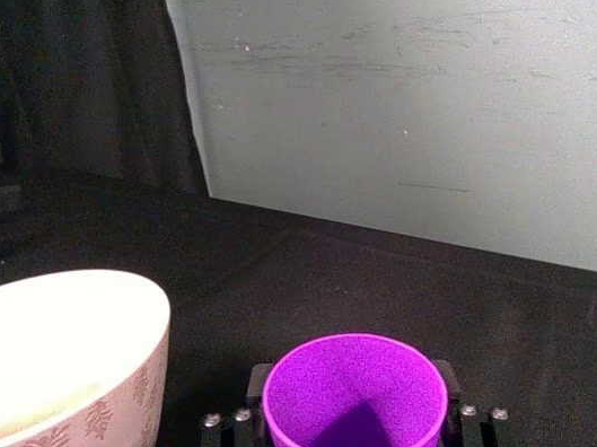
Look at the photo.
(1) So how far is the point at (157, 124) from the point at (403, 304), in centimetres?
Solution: 71.6 cm
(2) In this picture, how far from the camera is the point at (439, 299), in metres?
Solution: 0.346 m
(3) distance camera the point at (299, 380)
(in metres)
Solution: 0.158 m
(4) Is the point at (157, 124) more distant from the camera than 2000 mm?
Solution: no
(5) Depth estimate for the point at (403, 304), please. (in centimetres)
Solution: 34.6 cm
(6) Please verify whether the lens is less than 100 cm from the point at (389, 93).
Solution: yes
